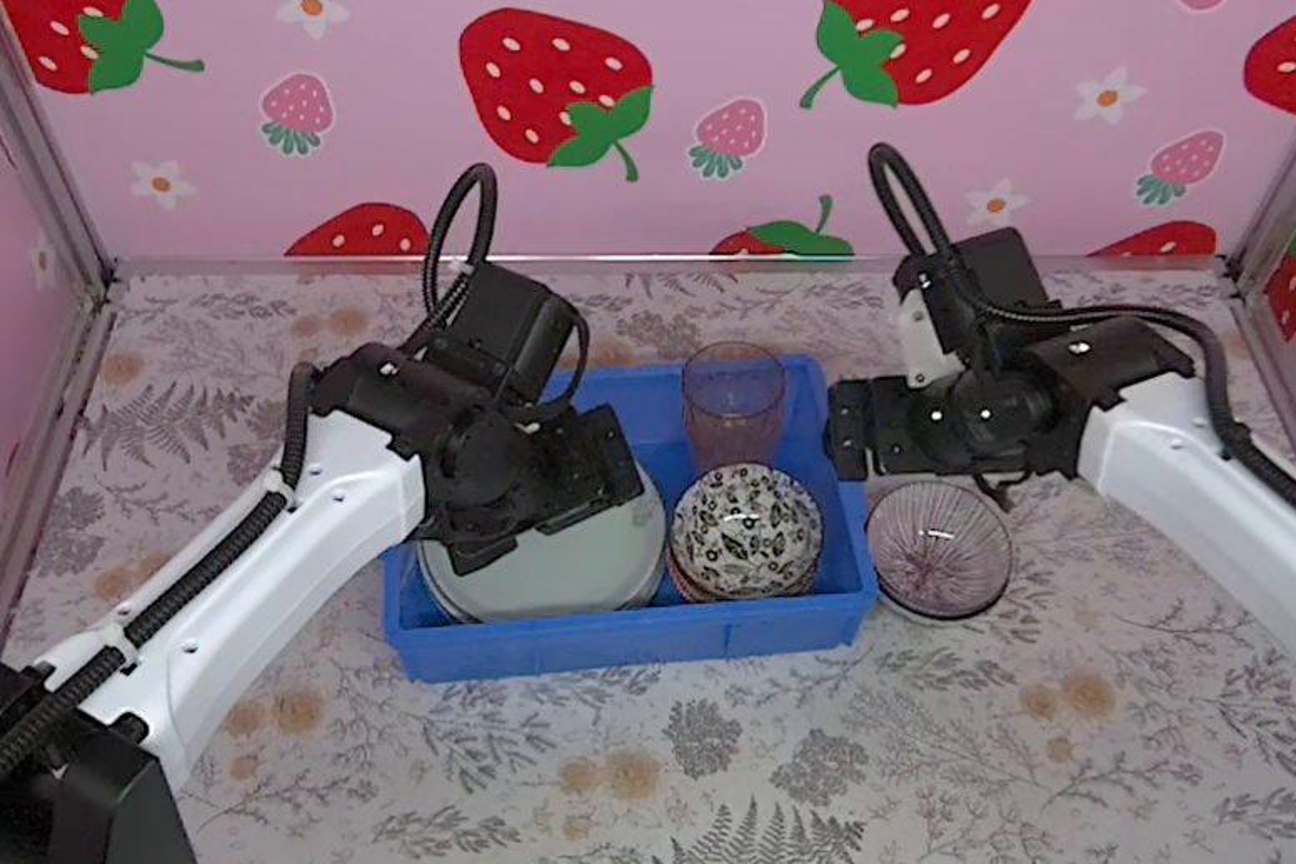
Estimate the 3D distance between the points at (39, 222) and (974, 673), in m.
0.957
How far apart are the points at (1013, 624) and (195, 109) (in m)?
0.849
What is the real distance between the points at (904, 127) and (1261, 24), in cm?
31.4
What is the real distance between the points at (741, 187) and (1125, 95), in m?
0.364
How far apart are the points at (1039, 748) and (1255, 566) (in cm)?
43.5
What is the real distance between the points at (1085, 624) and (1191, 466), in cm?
47.0
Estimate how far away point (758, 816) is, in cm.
89.0
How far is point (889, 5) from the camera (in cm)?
105.9
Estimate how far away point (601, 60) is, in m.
1.101
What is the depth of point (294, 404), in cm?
56.1
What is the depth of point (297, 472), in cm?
54.8
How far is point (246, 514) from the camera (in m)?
0.519
